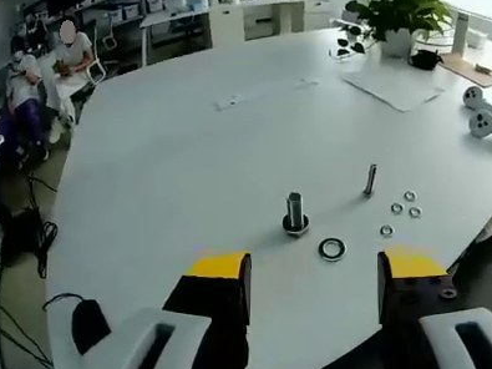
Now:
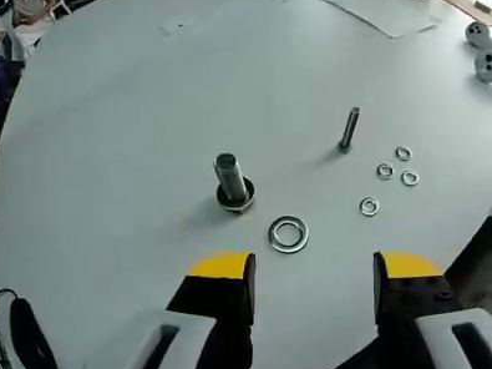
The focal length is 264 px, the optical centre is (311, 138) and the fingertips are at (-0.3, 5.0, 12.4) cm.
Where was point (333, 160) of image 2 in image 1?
[360, 201]
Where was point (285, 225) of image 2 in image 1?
[330, 243]
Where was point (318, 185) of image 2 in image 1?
[350, 217]
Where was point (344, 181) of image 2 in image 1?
[368, 215]
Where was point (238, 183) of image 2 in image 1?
[299, 214]
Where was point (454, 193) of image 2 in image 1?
[449, 221]
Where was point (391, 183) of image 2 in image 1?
[402, 216]
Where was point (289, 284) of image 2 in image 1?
[333, 282]
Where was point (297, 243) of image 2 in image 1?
[338, 255]
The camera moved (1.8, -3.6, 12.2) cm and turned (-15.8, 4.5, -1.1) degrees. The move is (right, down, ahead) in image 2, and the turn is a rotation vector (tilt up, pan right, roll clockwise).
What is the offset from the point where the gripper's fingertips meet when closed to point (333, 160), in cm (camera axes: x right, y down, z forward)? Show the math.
Match in image 1: (360, 201)
Lens distortion: too large to triangulate
Depth by eye ≈ 28.6 cm
Right of the camera = (x - centre x) · depth / focal length = (333 - 311) · 28.6 / 264 = 2.4 cm
Down from the camera = (y - centre y) · depth / focal length = (160 - 138) · 28.6 / 264 = 2.4 cm
From the fingertips = (right, down, depth) - fingertips = (2.4, 2.4, 28.6) - (-0.3, 5.0, 12.4) = (2.7, -2.6, 16.2) cm
Is that point where the fingertips would close? no
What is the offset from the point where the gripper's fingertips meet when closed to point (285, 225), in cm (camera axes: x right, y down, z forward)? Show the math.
Match in image 1: (330, 243)
Lens distortion: too large to triangulate
Depth by eye ≈ 23.5 cm
Right of the camera ≈ -2.4 cm
Down from the camera ≈ 8.1 cm
From the fingertips = (right, down, depth) - fingertips = (-2.4, 8.1, 23.5) - (-0.3, 5.0, 12.4) = (-2.1, 3.1, 11.1) cm
Is that point where the fingertips would close? no
